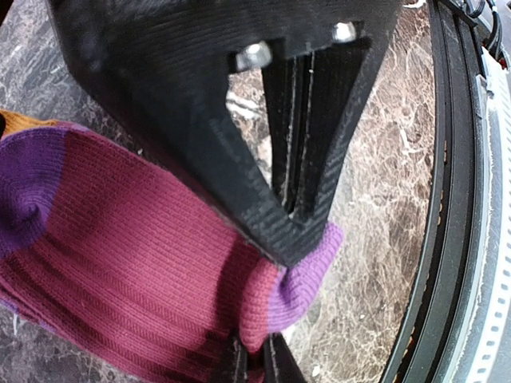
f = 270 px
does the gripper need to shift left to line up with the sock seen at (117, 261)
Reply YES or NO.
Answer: YES
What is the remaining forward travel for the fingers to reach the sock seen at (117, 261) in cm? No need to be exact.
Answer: 1 centimeter
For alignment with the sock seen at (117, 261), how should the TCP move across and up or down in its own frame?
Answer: left 4.9 cm, up 2.6 cm
